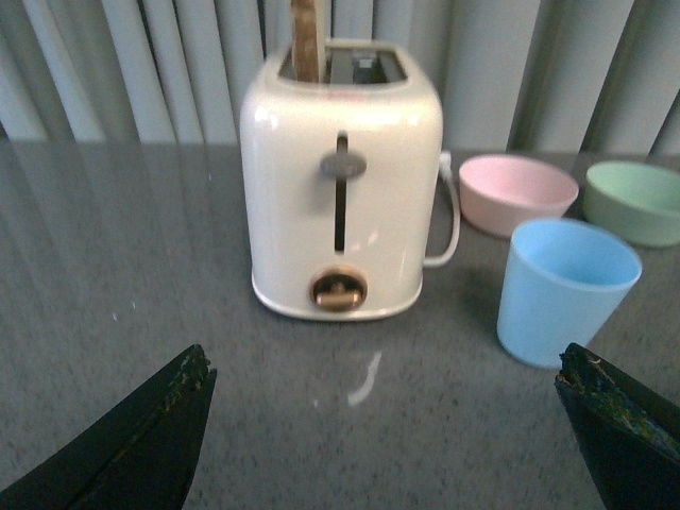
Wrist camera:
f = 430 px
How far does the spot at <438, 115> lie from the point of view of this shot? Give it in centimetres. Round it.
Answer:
About 24 centimeters.
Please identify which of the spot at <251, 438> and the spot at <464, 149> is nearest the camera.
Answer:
The spot at <251, 438>.
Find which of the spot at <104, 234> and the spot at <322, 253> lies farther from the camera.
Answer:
The spot at <104, 234>.
